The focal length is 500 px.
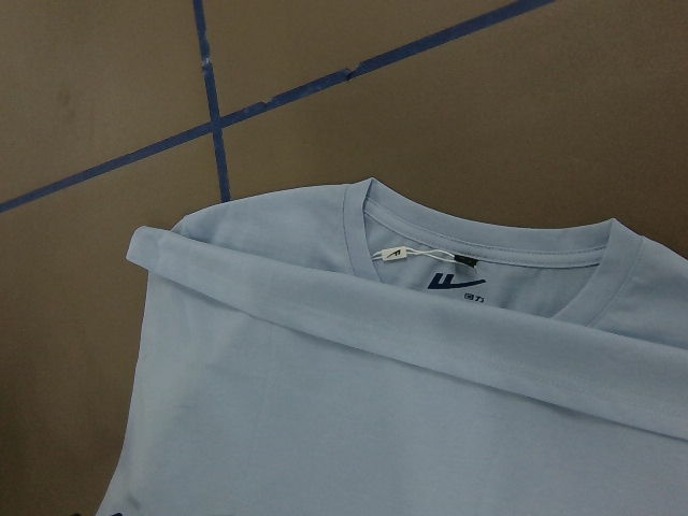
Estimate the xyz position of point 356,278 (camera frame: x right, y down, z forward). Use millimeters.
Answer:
(8, 16, 359)

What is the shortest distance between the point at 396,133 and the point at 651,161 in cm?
16.2

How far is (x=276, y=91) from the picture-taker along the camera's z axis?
402 millimetres

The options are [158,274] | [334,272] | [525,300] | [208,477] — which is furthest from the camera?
[158,274]

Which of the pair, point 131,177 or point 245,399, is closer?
point 245,399

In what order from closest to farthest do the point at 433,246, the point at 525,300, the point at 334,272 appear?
1. the point at 525,300
2. the point at 433,246
3. the point at 334,272

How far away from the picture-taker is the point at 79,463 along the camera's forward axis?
1.486 feet

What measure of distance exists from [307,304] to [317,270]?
2.7 cm

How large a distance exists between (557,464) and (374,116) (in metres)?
0.26

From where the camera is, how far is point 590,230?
30.3 centimetres

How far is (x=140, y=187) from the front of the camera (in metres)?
0.45

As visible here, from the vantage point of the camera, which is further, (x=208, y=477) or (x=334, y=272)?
(x=208, y=477)

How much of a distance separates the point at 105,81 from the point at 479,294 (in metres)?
0.41

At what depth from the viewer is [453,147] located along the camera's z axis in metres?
0.34

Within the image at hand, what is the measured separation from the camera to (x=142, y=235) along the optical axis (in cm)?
43.5

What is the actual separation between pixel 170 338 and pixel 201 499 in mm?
132

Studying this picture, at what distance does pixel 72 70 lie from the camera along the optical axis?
0.50 m

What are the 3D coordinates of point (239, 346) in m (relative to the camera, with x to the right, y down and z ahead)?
(-0.085, 0.072, 0.396)

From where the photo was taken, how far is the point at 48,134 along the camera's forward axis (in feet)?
1.66

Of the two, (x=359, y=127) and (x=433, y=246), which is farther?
(x=359, y=127)

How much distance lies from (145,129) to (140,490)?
0.32 meters

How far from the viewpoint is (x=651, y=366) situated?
286 mm

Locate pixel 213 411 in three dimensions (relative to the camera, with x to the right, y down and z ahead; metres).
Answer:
(-0.106, 0.124, 0.399)
